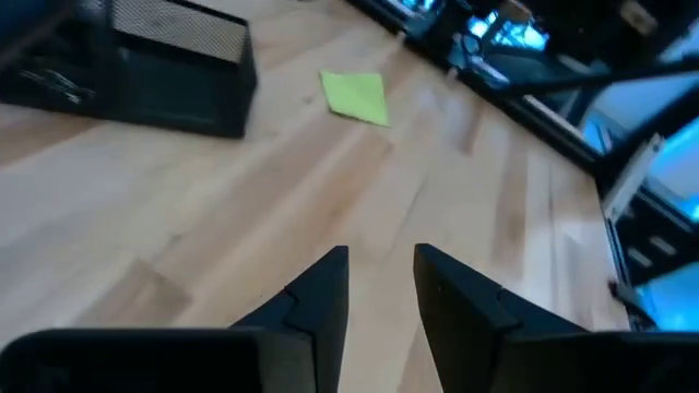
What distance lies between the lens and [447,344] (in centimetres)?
8.0

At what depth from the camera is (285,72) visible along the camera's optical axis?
38.6 centimetres

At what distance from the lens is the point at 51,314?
0.543 ft

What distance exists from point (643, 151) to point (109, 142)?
70.3 cm

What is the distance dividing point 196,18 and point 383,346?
0.997ft

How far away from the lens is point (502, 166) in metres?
0.49

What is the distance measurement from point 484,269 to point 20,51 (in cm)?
39.0

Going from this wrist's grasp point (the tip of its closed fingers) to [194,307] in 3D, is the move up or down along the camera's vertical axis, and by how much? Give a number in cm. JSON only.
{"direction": "down", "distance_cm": 4.1}

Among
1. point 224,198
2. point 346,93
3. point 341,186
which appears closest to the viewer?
point 224,198

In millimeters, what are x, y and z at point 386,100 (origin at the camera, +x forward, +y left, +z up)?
(449, -44, 126)

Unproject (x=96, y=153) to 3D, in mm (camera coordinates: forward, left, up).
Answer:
(227, 166, 30)

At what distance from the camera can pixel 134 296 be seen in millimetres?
186

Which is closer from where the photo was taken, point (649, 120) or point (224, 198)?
point (224, 198)

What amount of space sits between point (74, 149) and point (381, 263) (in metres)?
0.22

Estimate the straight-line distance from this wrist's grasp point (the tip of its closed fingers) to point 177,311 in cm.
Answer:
13.9

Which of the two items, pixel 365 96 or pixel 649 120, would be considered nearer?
pixel 365 96

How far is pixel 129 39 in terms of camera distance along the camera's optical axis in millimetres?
296

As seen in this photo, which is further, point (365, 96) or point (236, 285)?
point (365, 96)

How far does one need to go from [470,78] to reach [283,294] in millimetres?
632

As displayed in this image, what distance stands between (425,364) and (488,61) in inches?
22.88

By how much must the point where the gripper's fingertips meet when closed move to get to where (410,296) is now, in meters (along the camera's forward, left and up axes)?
(0.160, -0.034, -0.055)

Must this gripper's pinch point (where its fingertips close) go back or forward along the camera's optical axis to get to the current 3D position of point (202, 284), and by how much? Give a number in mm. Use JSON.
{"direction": "forward", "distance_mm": 96}

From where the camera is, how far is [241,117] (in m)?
0.29

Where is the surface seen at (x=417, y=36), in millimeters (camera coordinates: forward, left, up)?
(599, -112, 278)

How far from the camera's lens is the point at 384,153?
37.6 centimetres

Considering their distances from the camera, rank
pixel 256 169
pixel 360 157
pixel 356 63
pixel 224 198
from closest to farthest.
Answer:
pixel 224 198 < pixel 256 169 < pixel 360 157 < pixel 356 63

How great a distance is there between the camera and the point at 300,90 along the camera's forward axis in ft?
1.24
